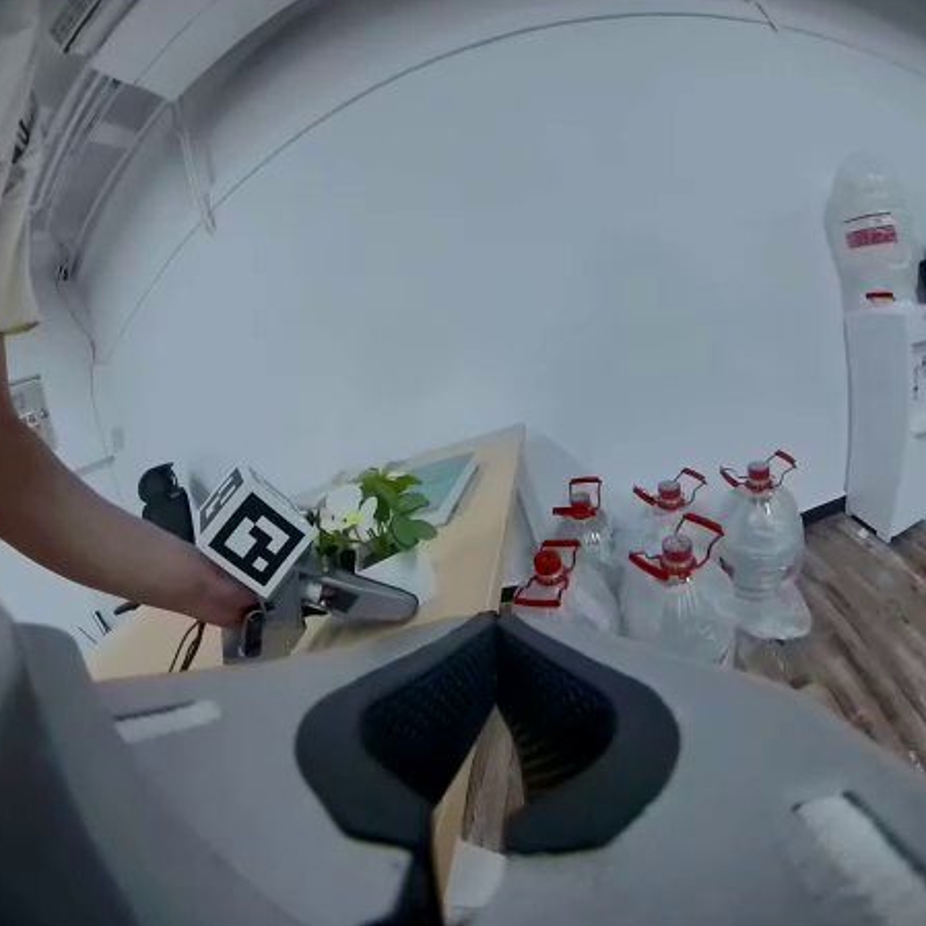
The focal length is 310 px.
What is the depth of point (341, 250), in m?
0.87
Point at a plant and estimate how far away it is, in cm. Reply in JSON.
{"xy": [370, 512], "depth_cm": 27.4}
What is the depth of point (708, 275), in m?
0.75
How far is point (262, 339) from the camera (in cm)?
101.3
